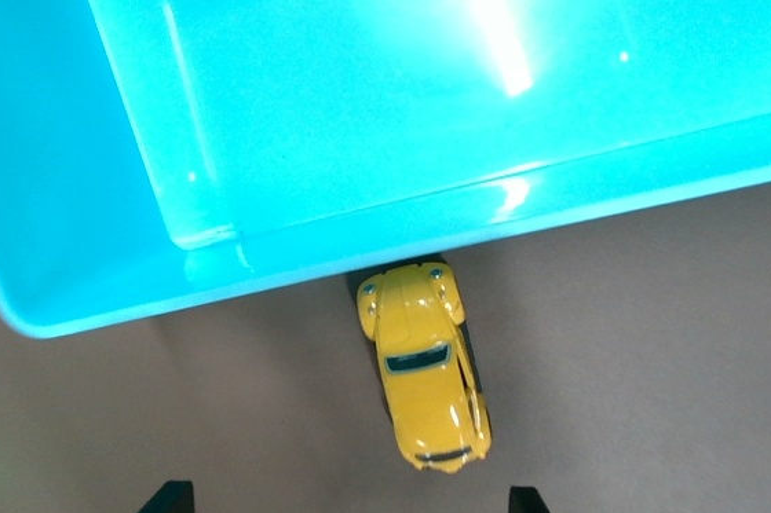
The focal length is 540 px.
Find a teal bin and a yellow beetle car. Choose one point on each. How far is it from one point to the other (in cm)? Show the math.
Teal bin: pixel (165, 143), depth ≈ 25.0 cm
Yellow beetle car: pixel (410, 307), depth ≈ 23.5 cm
Gap across the image ≈ 13.8 cm
Depth gap = 25.0 − 23.5 = 1.5 cm
Distance = √(gap across the image² + depth gap²) = √(13.8² + 1.5²) = 13.9 cm
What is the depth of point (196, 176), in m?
0.253
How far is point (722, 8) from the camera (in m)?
0.211
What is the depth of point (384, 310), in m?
0.236
